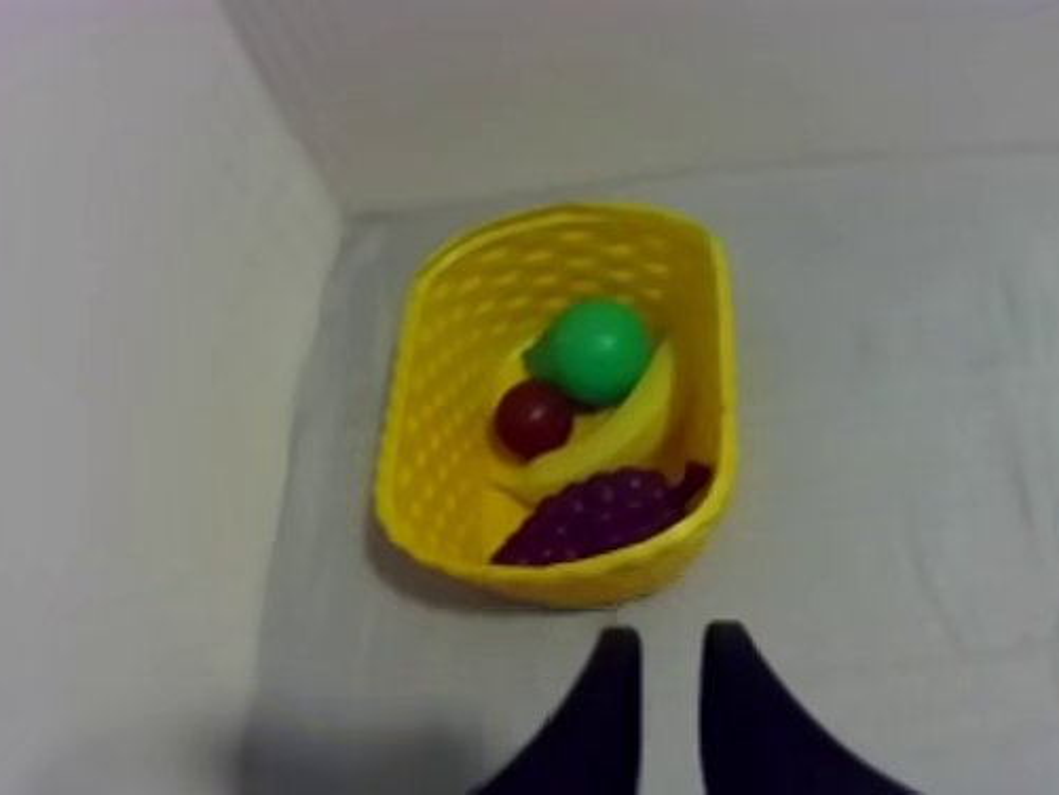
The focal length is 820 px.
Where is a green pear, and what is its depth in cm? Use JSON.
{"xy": [592, 349], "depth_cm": 50.2}
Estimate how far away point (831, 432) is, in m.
0.512
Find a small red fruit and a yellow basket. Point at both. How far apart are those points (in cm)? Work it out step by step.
Small red fruit: at (531, 417), depth ≈ 50.4 cm
Yellow basket: at (417, 423), depth ≈ 46.9 cm
Gap across the image ≈ 6.4 cm
Depth gap = 50.4 - 46.9 = 3.5 cm
Total distance = √(gap across the image² + depth gap²) = √(6.4² + 3.5²) = 7.3 cm
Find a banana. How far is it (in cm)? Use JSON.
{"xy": [635, 419], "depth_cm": 49.5}
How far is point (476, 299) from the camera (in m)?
0.519
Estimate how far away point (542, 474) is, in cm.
49.9
